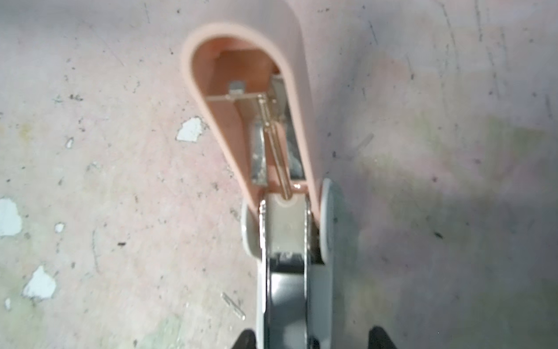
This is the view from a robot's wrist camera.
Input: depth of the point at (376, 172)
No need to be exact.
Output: 0.11m
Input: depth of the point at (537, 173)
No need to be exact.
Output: 0.10m
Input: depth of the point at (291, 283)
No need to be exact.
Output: 0.10m
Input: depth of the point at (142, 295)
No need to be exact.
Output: 0.13m
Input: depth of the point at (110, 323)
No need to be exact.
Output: 0.13m
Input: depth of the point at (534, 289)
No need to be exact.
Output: 0.09m
